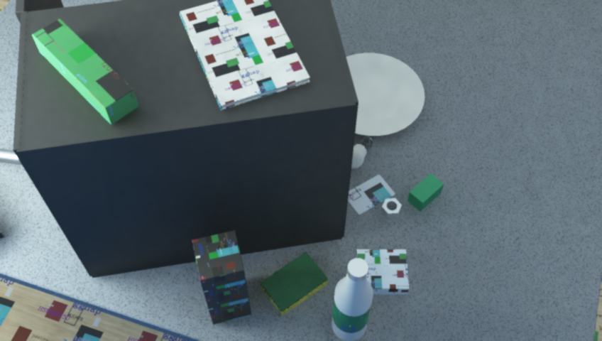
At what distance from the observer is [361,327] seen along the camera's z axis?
1161 mm

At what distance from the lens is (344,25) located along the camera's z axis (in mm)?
1604

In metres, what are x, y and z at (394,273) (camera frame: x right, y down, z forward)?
(0.165, 0.181, 1.242)

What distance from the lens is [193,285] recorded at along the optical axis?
126.0cm

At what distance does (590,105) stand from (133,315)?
1012 mm

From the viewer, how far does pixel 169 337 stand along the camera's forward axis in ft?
7.00

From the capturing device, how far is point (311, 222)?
123.4 cm

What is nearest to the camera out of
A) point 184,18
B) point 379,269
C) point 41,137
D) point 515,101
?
point 41,137

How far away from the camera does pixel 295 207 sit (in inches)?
46.46

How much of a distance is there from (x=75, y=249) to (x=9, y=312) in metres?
1.18

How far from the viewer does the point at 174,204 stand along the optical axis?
3.631 feet

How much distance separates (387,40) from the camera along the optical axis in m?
1.58

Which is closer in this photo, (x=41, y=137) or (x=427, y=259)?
(x=41, y=137)

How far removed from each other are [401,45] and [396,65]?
0.251ft

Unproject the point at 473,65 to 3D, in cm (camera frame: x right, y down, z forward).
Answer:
(37.6, -22.9, 153.9)

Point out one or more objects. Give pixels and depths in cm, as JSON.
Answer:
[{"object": "box", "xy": [86, 71], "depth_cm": 95.6}, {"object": "block", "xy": [425, 192], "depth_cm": 132.5}, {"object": "nut", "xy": [392, 203], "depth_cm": 134.1}, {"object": "card", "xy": [369, 194], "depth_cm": 136.1}]

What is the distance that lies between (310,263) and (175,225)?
254 millimetres

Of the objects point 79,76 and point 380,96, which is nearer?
point 79,76
